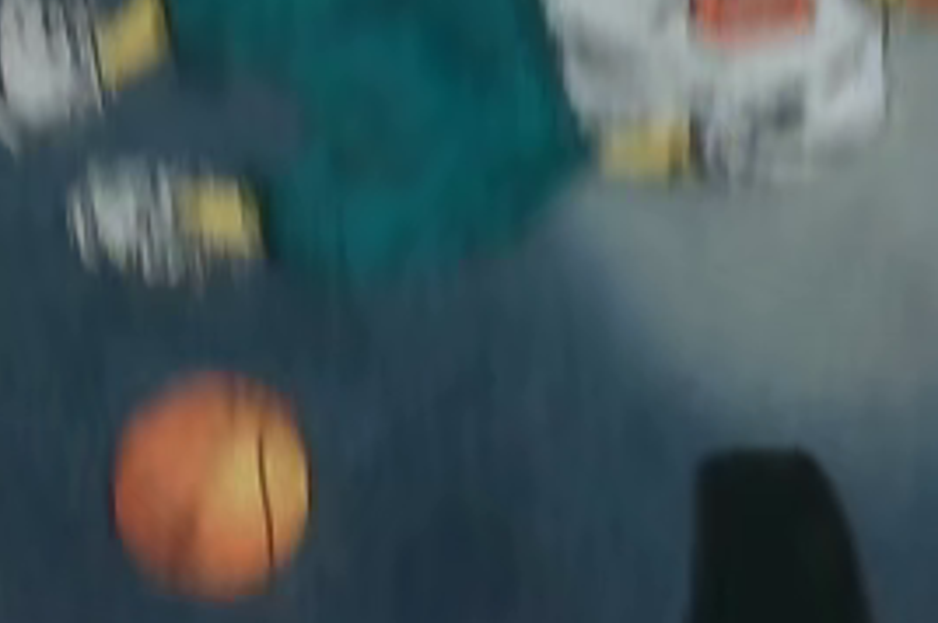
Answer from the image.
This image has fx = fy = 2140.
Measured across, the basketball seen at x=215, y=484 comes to 2 cm.
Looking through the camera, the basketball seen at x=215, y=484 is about 26 cm away.
